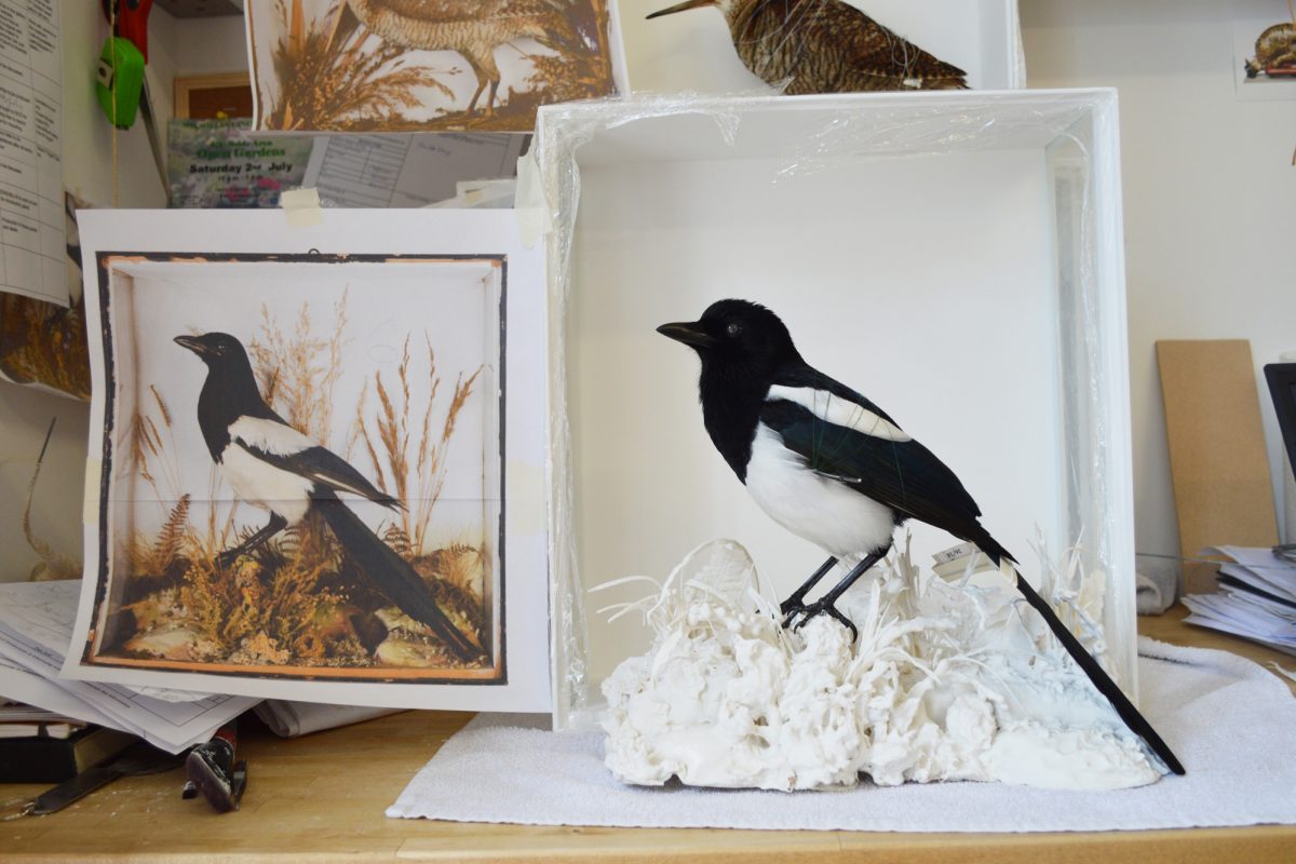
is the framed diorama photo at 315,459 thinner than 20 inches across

yes

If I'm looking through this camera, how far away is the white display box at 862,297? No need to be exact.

35 inches

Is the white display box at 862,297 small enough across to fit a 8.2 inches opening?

no

